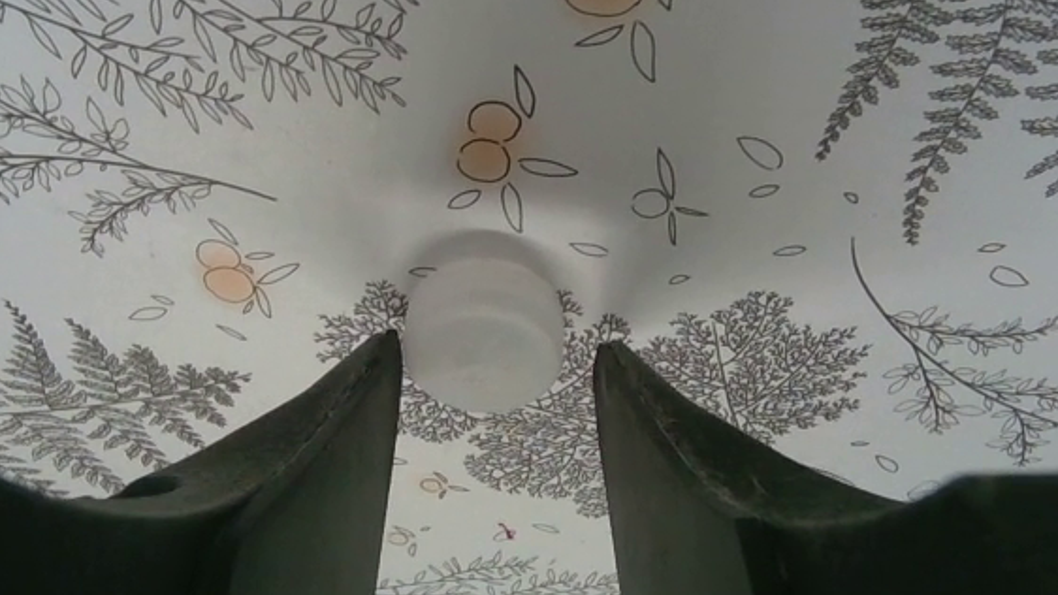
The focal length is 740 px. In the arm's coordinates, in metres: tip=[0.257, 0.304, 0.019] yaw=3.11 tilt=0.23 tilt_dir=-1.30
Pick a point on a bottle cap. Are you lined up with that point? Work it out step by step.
Bottle cap: pixel (486, 322)
Where the gripper would land: (496, 345)
Error right in the picture ≈ -0.002 m
Error up in the picture ≈ 0.006 m
Picture right, in the arm's axes = (cos(yaw), sin(yaw)) = (cos(3.11), sin(3.11)) = (-1.000, 0.032)
Picture up, in the arm's axes = (-sin(yaw), cos(yaw)) = (-0.032, -1.000)
Move = error right × picture right + error up × picture up = -0.002 × (-1.000, 0.032) + 0.006 × (-0.032, -1.000) = (0.002, -0.006) m
New position = tip + move = (0.257, 0.304) + (0.002, -0.006) = (0.259, 0.298) m
Length of the move = √(0.002² + (-0.006)²) = 0.006 m
Lined up (within 0.02 m)? 0.006 < 0.02, so yes
